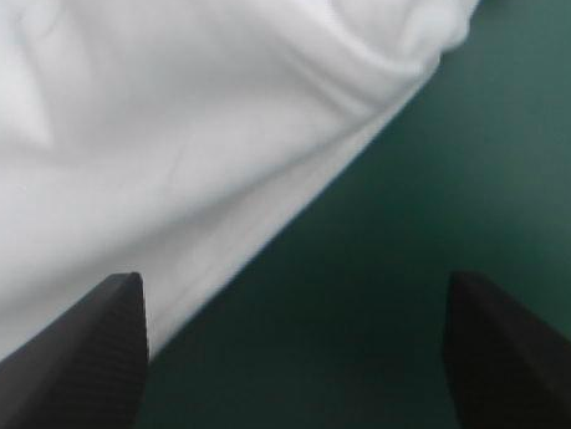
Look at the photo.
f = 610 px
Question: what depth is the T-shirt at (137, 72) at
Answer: approx. 13.1 centimetres

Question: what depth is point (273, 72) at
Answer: approx. 12.1 centimetres

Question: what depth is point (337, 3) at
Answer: approx. 11.4 centimetres

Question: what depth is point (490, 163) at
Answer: approx. 14.1 centimetres

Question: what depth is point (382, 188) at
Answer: approx. 14.6 centimetres

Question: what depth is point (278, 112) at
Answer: approx. 12.8 centimetres

